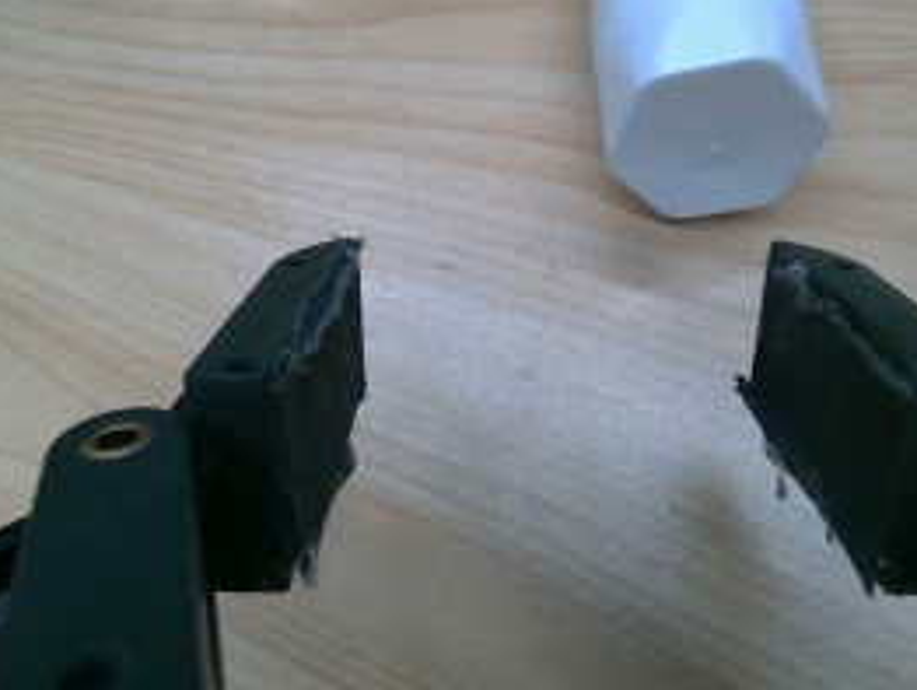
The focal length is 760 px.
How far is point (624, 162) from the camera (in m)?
0.131
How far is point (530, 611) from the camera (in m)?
0.111
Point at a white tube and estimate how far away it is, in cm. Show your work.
Pixel: (715, 106)
Edge pixels: (594, 38), (802, 10)
Size in pixels = √((802 - 594)² + (38 - 10)²) = 210 px
Real size ≈ 3.5 cm
Distance = focal length · real size / size in pixels = 760 · 3.5 / 210 = 12.7 cm
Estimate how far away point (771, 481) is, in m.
0.119
